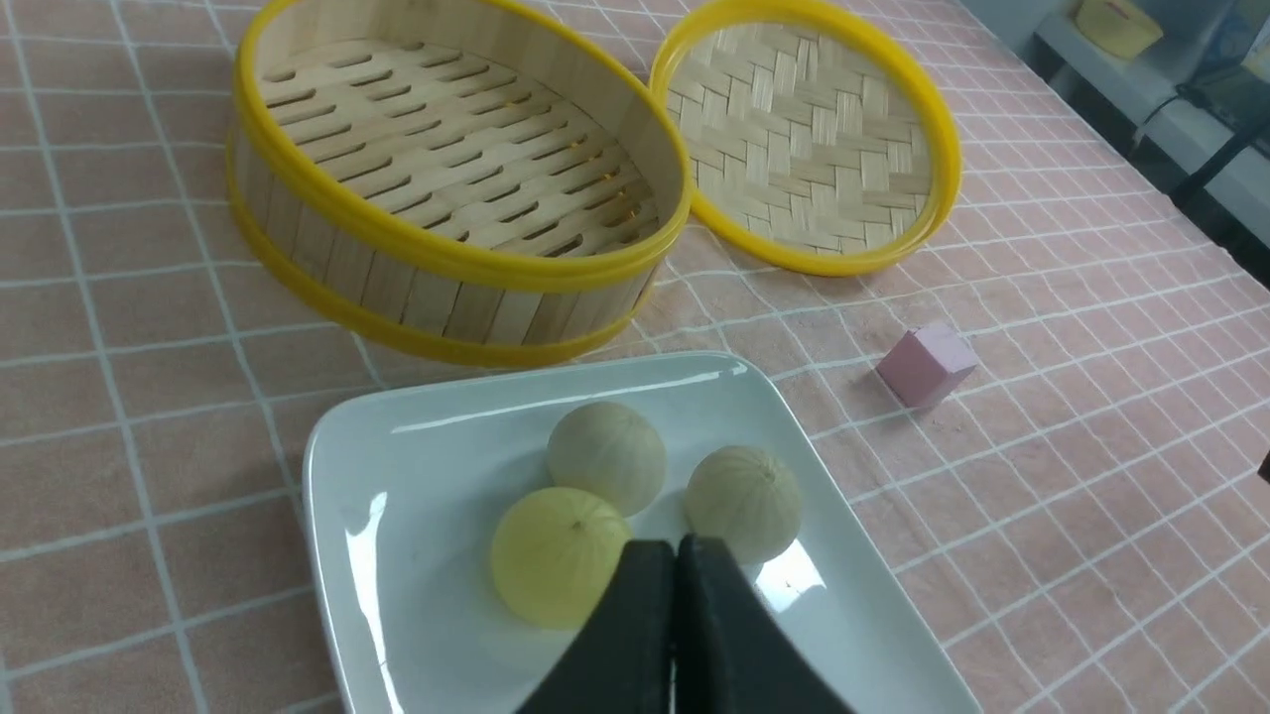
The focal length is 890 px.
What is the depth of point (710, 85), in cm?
63.3
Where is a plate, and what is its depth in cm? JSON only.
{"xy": [397, 467], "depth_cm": 35.0}
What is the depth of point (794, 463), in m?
0.441
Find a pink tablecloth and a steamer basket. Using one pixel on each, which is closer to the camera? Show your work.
Pink tablecloth: at (120, 416), depth ~ 32.1 cm
Steamer basket: at (297, 212), depth ~ 35.8 cm
Comparison: 32.1 < 35.8
Closer to the camera: pink tablecloth
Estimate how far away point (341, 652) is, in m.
0.289
